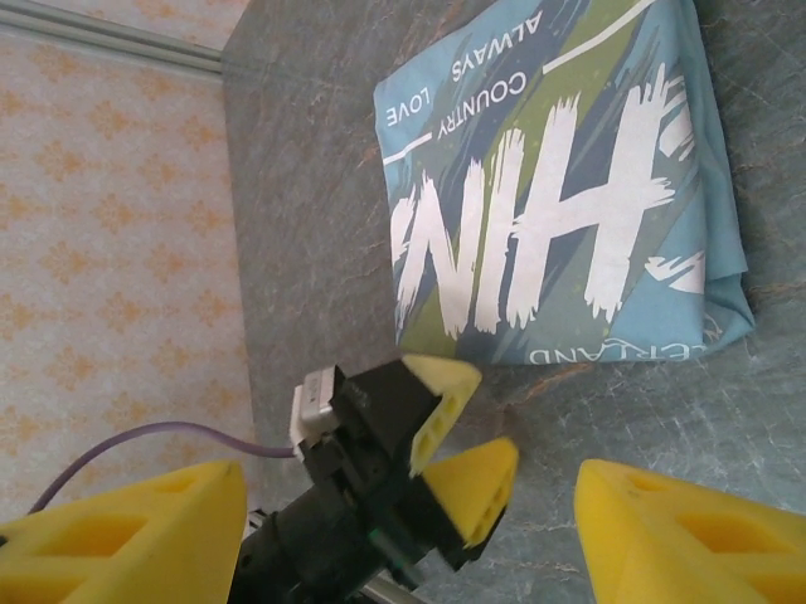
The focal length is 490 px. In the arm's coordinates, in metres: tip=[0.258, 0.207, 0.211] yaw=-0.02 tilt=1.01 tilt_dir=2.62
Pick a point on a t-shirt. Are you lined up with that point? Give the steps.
T-shirt: pixel (567, 239)
Where the gripper would land, going straight down: (784, 371)
Gap right in the picture: about -0.074 m
Gap up in the picture: about 0.058 m
Picture right, in the arm's axes = (cos(yaw), sin(yaw)) = (cos(-0.02), sin(-0.02)) = (1.000, -0.020)
Picture up, in the arm's axes = (-sin(yaw), cos(yaw)) = (0.020, 1.000)
Move = gap right * picture right + gap up * picture up = -0.074 * (1.000, -0.020) + 0.058 * (0.020, 1.000) = (-0.073, 0.059) m
Goal = tip + move = (0.258, 0.207) + (-0.073, 0.059) = (0.185, 0.266) m
Length of the move = sqrt((-0.073)^2 + 0.059^2) = 0.094 m
Lined up (within 0.02 m)? 0.094 >= 0.02, so no
